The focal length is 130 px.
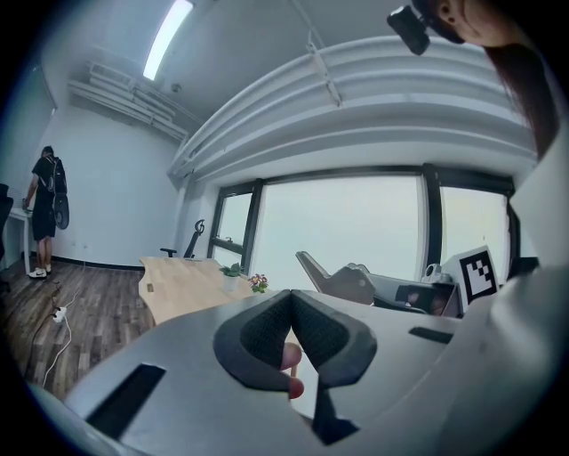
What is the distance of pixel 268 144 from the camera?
1.21 m

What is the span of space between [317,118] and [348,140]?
30.1 cm

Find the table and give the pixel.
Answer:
(177, 280)

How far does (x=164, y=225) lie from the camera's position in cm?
214.2

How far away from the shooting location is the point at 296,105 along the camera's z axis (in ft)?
2.35

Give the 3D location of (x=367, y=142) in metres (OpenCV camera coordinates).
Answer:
(0.527, -0.547, 0.713)

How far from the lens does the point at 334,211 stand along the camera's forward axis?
114.1 centimetres

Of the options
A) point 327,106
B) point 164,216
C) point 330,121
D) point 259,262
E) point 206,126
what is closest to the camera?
point 327,106

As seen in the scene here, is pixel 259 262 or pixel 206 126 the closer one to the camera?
pixel 206 126

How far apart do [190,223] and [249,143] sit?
1.64 metres

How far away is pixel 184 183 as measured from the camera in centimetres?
206.1

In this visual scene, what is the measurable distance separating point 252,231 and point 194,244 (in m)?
0.81

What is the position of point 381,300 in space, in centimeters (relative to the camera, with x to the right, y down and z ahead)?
(11.6, 9.0, 13.2)

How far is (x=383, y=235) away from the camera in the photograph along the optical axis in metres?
0.90

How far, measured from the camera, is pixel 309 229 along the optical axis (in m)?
1.24

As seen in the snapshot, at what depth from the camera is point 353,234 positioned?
3.376ft

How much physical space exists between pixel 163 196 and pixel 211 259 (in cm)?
196.9

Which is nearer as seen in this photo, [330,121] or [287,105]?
[287,105]
